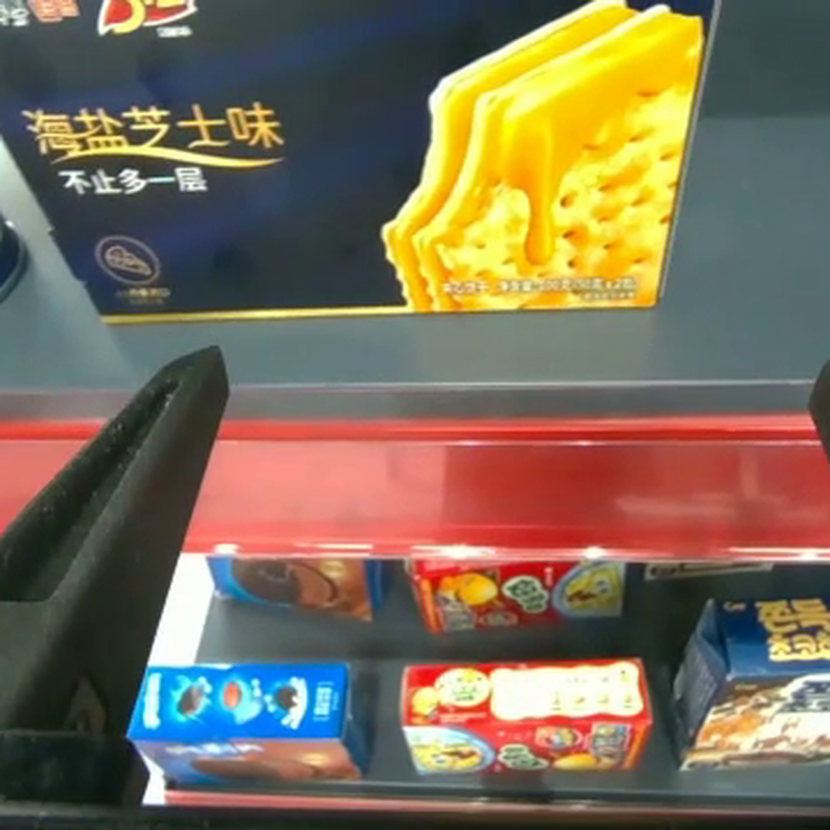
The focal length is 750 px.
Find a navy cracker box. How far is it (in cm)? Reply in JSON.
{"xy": [298, 157], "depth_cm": 17.9}
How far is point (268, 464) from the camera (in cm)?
20.6
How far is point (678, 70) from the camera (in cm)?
15.3
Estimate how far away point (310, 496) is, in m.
0.21
